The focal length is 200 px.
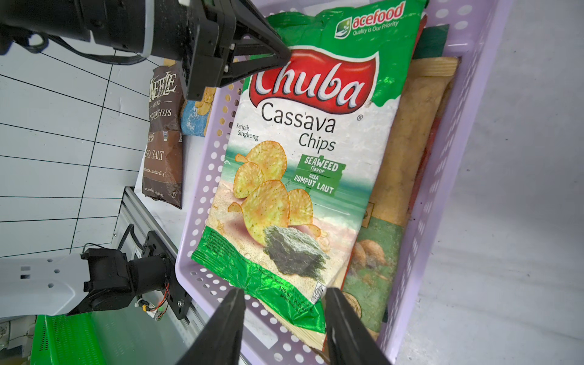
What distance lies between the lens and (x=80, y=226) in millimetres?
547

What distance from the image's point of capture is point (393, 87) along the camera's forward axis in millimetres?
162

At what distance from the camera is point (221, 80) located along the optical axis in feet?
0.662

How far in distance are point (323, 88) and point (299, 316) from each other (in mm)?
200

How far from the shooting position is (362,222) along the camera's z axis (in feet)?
0.601

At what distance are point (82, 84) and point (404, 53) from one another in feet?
2.047

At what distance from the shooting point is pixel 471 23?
16.5 centimetres

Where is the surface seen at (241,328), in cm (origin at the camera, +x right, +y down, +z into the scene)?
(-1.9, 6.1, 9.1)

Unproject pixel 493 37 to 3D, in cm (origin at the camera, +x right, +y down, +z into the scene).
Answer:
(12.4, -8.0, 12.1)

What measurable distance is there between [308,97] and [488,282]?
216 mm

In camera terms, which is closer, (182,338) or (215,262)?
(215,262)

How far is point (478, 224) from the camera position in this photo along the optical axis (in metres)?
0.176

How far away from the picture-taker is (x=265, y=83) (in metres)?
0.228

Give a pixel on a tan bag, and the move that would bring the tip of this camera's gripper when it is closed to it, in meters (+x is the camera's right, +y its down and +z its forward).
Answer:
[411, 141], offset (0.109, -0.083, 0.082)

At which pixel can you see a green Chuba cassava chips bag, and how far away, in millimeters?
(303, 151), 201 millimeters

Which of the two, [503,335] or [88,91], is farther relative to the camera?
[88,91]

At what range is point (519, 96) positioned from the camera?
0.557 feet

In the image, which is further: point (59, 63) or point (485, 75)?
point (59, 63)

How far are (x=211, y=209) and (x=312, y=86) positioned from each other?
0.613 feet
